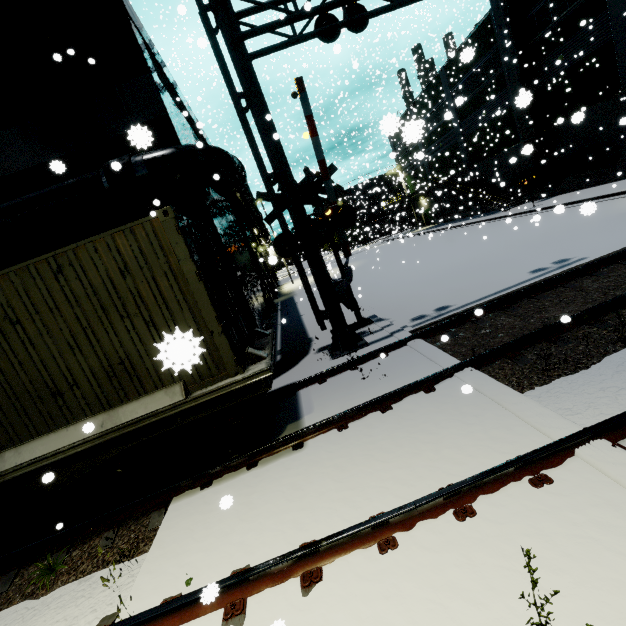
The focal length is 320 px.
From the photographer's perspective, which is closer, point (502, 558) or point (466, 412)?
point (502, 558)

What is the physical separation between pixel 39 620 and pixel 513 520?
546cm

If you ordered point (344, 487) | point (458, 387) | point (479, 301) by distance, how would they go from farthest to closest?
point (479, 301) > point (458, 387) > point (344, 487)

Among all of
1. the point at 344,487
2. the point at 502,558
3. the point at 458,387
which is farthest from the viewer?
the point at 458,387

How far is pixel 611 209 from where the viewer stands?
1455 centimetres

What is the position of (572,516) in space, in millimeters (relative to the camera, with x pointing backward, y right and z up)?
(-2698, 2184, -1712)

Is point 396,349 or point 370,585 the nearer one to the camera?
point 370,585

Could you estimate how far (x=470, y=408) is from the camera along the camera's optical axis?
4514 millimetres

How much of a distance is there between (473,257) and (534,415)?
43.9ft

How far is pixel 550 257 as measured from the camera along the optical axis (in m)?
10.9

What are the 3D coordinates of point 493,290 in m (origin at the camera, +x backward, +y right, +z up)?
(-9.83, 5.56, 0.70)

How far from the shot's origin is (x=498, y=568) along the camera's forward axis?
2.54 meters

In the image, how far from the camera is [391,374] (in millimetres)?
6390

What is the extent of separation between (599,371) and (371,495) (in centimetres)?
366

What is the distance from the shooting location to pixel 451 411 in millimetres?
4593

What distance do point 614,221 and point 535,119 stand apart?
1735 cm

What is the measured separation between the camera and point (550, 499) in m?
2.90

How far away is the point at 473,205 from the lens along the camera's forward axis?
35308 millimetres

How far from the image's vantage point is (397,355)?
281 inches

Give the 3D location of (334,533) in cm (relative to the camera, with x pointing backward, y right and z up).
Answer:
(-318, 21, -218)

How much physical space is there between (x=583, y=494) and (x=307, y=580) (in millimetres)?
2602

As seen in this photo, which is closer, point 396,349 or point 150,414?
point 150,414

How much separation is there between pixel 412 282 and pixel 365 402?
433 inches
